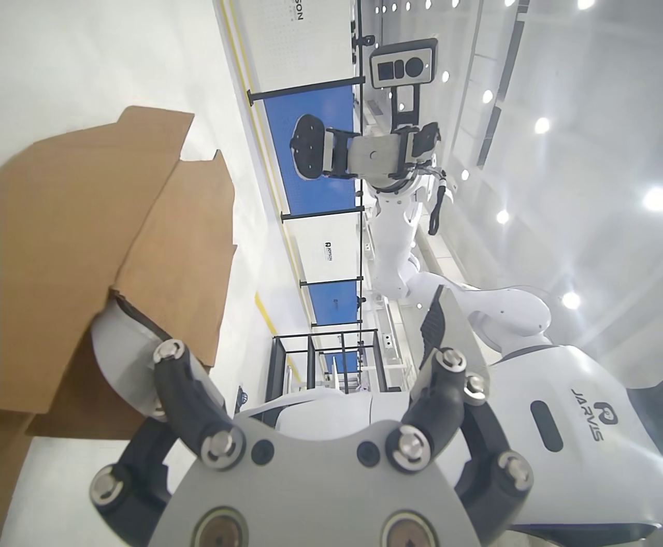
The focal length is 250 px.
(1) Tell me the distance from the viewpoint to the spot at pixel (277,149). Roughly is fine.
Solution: 2.8 m
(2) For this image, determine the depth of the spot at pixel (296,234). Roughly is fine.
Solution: 3.7 m
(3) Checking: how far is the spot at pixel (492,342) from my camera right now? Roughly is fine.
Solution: 0.5 m
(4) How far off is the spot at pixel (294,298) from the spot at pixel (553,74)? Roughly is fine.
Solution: 5.0 m
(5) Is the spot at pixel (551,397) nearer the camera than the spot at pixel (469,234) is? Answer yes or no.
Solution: yes
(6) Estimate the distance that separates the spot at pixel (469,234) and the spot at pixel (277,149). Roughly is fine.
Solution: 4.8 m
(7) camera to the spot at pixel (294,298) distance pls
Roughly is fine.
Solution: 3.8 m
